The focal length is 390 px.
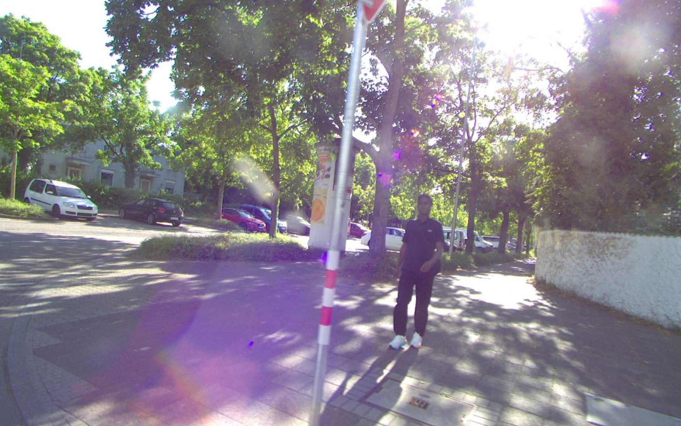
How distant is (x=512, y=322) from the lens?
613 centimetres

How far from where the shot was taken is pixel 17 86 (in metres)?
17.0

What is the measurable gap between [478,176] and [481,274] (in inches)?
238

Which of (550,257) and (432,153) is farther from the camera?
(432,153)

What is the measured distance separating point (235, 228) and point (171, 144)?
8698 mm

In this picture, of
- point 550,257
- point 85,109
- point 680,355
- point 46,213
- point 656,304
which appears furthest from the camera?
point 85,109

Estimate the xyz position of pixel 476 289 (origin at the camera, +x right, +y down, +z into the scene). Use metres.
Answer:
(3.16, 1.71, 9.05)

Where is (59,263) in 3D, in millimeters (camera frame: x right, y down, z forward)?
(-5514, 945, 7705)

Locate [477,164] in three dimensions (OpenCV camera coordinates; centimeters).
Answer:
(601, -203, 1736)

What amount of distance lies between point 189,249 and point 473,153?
39.7 feet

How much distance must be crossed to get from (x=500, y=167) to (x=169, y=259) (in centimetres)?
2317

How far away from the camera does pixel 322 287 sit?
7.54 meters

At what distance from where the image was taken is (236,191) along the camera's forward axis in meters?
52.8

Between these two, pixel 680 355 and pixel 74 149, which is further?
pixel 74 149

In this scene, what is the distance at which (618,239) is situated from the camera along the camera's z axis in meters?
8.17

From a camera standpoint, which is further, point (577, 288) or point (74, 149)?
point (74, 149)

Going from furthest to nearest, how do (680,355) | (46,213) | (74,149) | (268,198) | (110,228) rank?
(268,198) → (74,149) → (46,213) → (110,228) → (680,355)

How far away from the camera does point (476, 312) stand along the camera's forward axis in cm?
665

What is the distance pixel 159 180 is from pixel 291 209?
14624mm

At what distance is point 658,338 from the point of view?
616 cm

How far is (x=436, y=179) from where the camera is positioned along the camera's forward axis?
71.7 ft

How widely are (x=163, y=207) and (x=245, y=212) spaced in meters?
7.87

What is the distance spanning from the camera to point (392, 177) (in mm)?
9849
